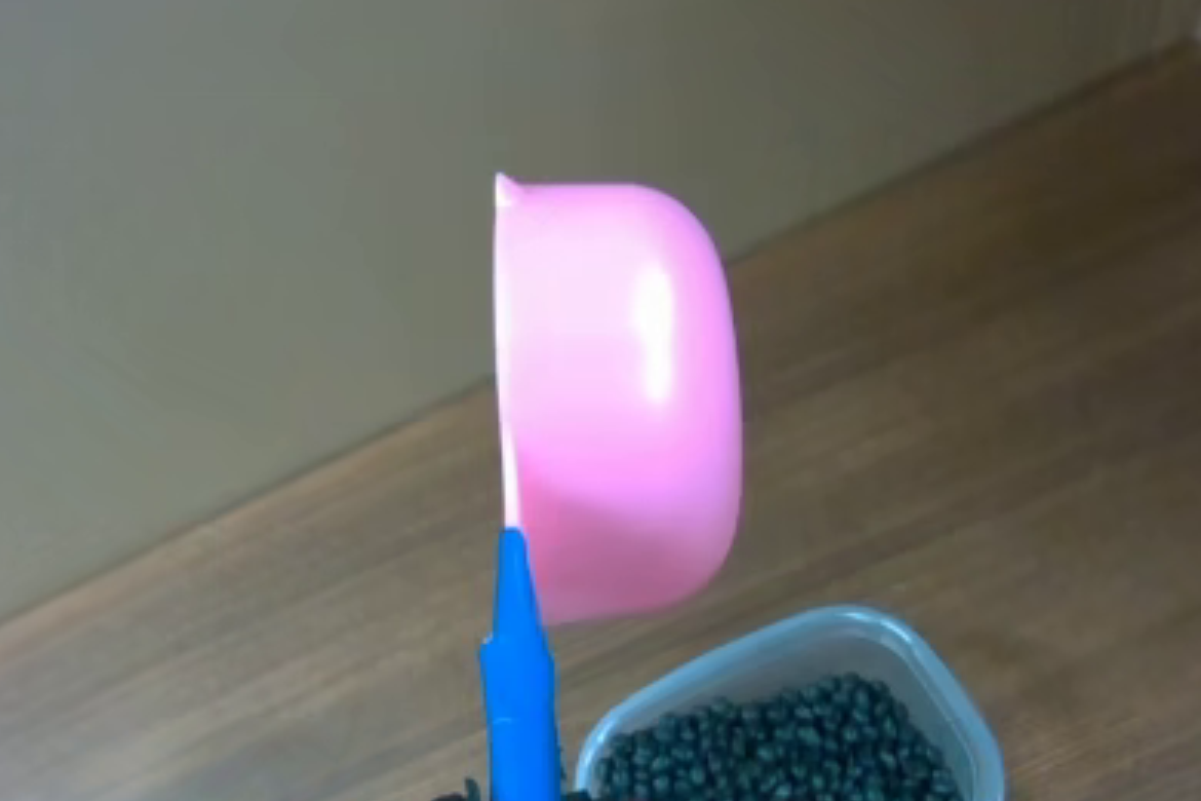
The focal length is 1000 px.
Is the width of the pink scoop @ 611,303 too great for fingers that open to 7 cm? no
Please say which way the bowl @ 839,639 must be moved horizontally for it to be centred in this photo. left
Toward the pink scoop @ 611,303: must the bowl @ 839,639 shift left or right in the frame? left
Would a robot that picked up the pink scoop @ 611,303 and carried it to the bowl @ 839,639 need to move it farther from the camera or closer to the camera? farther
